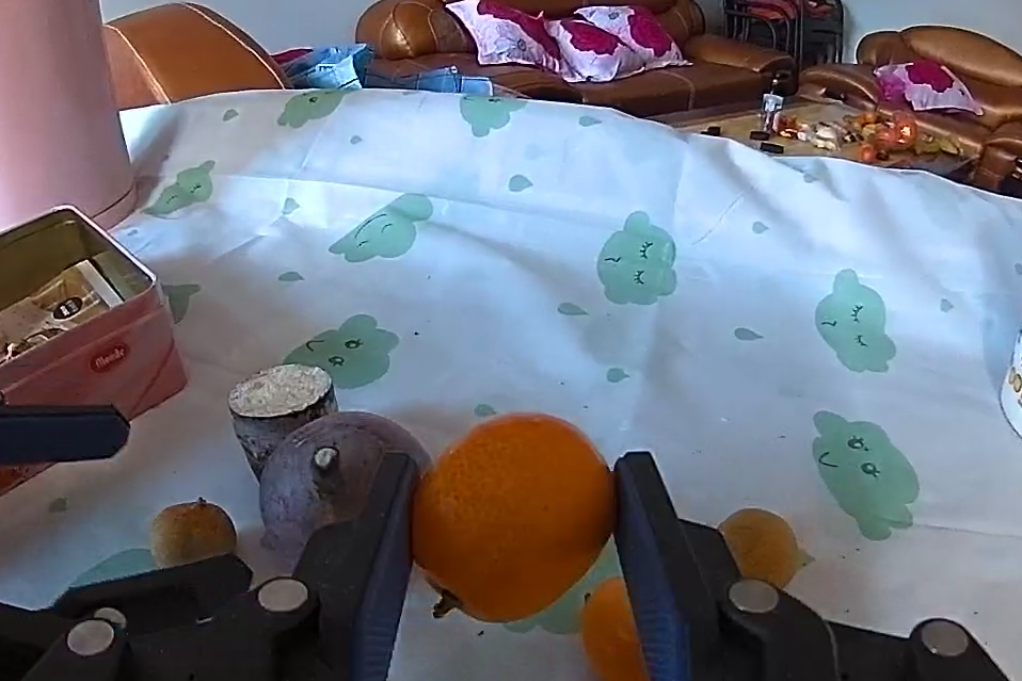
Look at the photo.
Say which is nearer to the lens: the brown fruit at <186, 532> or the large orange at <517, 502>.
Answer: the large orange
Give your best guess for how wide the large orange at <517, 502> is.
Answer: 0.037 m
